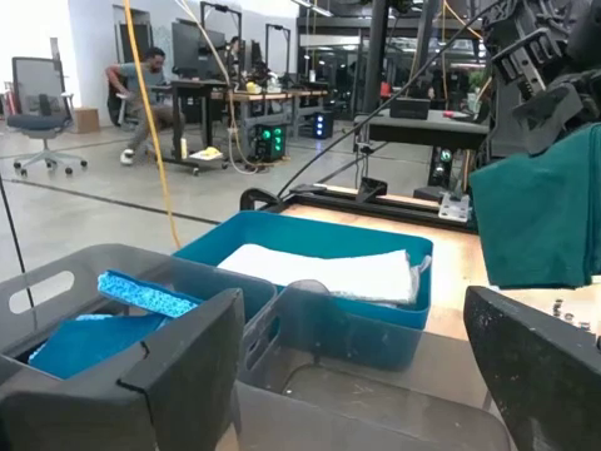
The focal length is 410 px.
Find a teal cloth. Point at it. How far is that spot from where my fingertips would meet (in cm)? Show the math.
Where the fingertips would meet: at (351, 300), depth ≈ 11.0 cm
Teal cloth: at (554, 227), depth ≈ 32.1 cm
Forward = object depth − fingertip depth = 32.1 − 11.0 = 21.1 cm
Right of the fingertips ≈ 18.1 cm
Down from the fingertips ≈ -2.1 cm
Straight-line distance = √(forward² + right² + down²) = √(21.1² + 18.1² + (-2.1)²) = 27.9 cm
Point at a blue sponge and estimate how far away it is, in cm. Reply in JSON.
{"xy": [142, 295], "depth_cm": 28.8}
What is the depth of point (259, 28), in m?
5.021
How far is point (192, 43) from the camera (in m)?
4.164
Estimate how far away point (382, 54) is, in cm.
116.5
